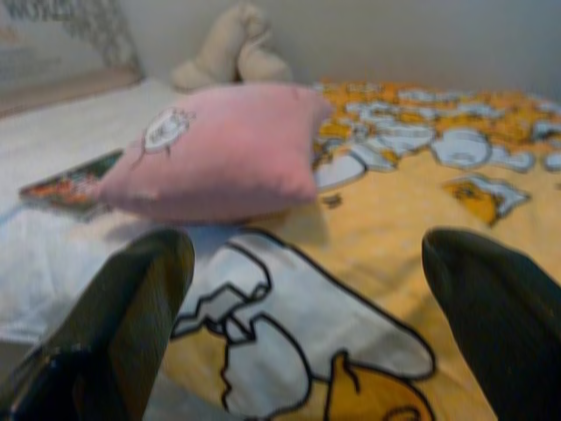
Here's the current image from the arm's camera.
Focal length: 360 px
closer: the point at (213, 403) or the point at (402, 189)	the point at (213, 403)
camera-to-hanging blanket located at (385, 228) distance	373 mm
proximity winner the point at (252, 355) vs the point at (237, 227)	the point at (252, 355)
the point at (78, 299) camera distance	65 mm
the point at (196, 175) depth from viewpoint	379 mm
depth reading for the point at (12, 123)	922 mm
